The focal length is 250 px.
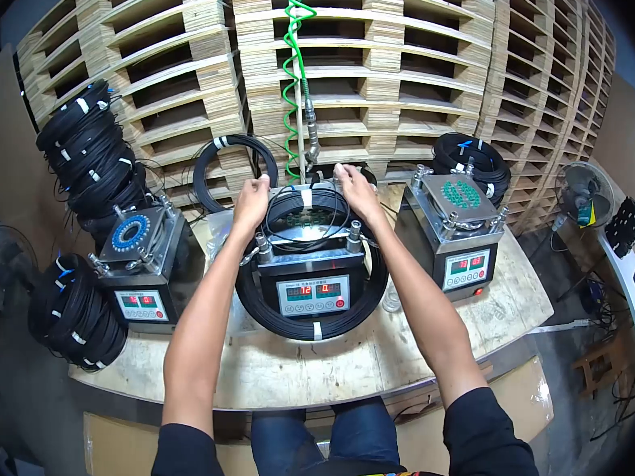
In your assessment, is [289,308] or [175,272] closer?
[289,308]

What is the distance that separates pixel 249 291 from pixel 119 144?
27.53 inches

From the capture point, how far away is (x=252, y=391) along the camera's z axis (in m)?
0.502

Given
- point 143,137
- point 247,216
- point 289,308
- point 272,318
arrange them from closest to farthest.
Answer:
point 247,216 → point 272,318 → point 289,308 → point 143,137

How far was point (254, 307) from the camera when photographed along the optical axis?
46.8 centimetres

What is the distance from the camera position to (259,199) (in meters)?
0.431

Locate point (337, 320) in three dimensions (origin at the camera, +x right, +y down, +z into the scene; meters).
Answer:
(0.044, 0.176, 0.506)

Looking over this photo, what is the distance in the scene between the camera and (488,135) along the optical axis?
935 mm

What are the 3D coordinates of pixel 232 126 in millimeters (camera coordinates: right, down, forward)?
(-305, -408, 798)

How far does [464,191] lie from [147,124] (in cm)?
119.6

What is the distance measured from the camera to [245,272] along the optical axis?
1.510ft

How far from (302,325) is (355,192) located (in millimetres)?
285

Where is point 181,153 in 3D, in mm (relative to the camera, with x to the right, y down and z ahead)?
(-539, -338, 843)

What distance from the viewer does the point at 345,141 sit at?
104.6 cm

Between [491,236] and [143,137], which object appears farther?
[143,137]

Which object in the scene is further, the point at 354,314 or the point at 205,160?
the point at 205,160

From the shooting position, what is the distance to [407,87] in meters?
0.855

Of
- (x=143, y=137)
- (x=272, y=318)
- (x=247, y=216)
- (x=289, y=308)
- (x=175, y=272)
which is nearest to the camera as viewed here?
(x=247, y=216)

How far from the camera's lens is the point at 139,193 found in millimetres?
686

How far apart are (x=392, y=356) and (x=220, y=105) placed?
0.958 metres

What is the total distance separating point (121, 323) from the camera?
20.52 inches

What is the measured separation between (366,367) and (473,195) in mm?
505

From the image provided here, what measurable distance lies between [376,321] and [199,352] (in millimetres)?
486
